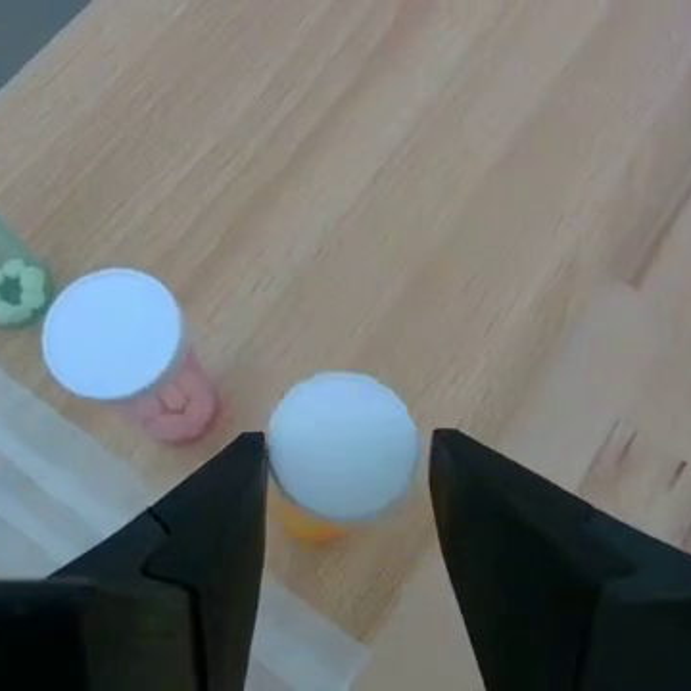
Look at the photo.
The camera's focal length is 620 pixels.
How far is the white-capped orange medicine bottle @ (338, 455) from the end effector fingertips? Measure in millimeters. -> Roughly 9mm.
